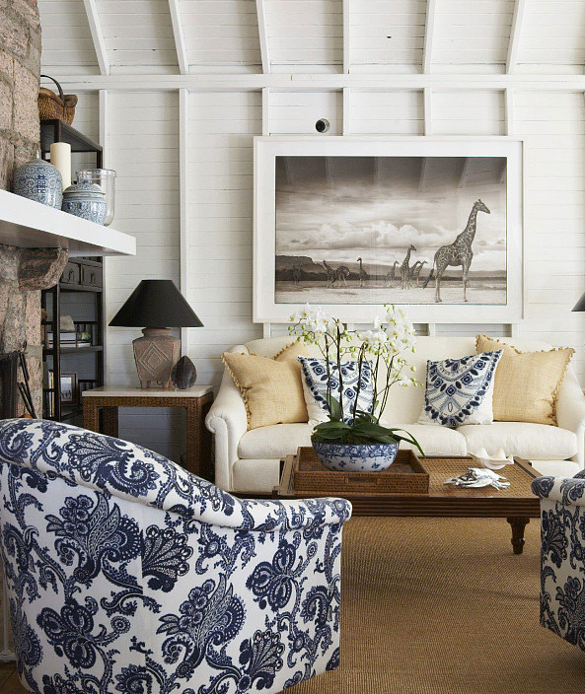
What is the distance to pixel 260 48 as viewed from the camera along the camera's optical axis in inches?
199

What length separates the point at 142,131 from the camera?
525 cm

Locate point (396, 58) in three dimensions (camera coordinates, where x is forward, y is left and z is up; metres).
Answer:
(5.14, -0.69, 1.91)

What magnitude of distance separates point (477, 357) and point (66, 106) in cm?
290

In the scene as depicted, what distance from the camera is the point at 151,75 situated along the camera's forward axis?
517cm

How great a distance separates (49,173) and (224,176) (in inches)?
92.4

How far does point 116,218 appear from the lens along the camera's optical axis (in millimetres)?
5250

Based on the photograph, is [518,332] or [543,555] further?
[518,332]

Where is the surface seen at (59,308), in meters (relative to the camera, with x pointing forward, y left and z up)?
(4.65, 1.40, 0.23)

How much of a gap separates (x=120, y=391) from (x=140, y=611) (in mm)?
2976

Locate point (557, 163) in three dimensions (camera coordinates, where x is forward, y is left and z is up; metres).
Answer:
(5.16, -1.77, 1.23)

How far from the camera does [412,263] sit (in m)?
5.13

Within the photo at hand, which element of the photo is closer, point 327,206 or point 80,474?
point 80,474

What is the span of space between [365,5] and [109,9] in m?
1.64

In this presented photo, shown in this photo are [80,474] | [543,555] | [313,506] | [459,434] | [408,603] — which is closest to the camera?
[80,474]

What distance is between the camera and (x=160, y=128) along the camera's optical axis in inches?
207

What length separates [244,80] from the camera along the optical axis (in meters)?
5.15

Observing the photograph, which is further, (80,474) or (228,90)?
(228,90)

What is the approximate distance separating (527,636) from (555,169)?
346cm

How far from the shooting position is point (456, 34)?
5.06m

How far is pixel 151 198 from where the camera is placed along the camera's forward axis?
17.3ft

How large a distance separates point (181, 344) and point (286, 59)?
2027 millimetres

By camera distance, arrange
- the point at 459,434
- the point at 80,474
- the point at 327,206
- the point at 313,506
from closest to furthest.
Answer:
the point at 80,474 → the point at 313,506 → the point at 459,434 → the point at 327,206
